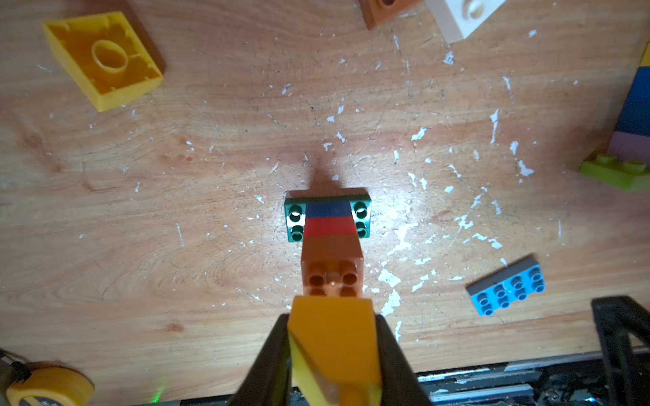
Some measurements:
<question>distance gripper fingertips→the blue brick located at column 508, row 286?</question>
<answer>20.3 centimetres</answer>
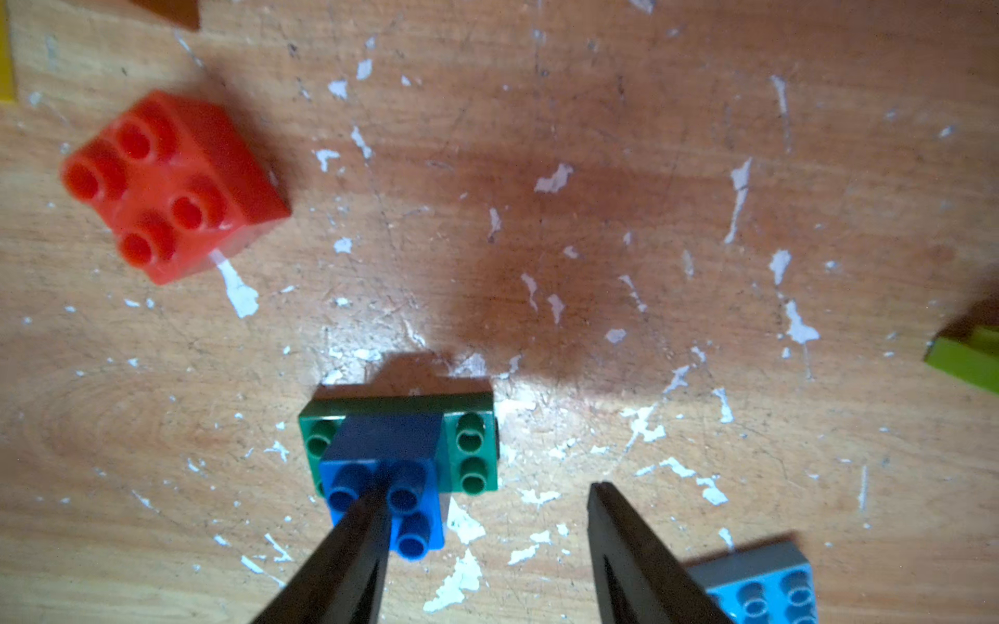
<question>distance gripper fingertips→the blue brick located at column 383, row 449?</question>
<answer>3.3 centimetres</answer>
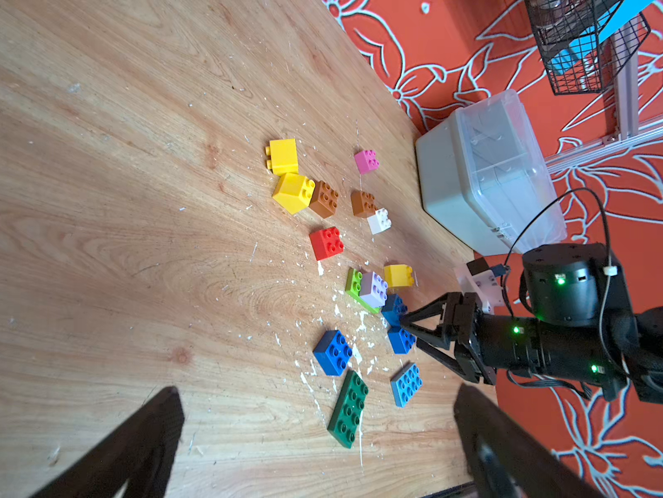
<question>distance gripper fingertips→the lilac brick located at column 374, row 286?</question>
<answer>27.6 centimetres</answer>
